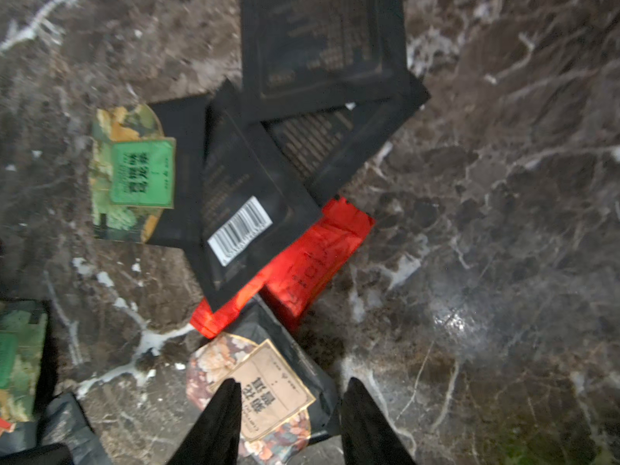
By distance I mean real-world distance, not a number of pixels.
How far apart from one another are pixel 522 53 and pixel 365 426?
15.2 cm

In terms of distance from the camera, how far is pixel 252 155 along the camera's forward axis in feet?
0.453

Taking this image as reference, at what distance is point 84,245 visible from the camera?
0.168 m

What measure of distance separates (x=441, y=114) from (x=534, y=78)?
3.7 centimetres

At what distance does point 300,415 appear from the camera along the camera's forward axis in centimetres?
13.6

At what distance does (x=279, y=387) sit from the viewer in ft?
0.450

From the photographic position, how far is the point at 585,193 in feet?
0.399

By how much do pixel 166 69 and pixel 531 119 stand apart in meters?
0.191

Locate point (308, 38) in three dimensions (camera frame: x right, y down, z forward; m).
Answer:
(-0.001, -0.092, 0.135)

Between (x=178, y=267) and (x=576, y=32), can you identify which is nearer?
(x=576, y=32)

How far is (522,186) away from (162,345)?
0.700 ft

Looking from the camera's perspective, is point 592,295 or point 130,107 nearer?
point 592,295

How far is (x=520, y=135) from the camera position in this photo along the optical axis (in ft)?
0.409

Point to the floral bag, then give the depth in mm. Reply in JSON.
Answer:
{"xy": [273, 396], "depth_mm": 139}

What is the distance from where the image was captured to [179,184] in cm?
14.7

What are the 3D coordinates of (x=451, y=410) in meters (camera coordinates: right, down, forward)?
(0.069, 0.082, 0.134)

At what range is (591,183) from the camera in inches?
4.77

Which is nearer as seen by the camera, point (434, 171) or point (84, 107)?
point (434, 171)
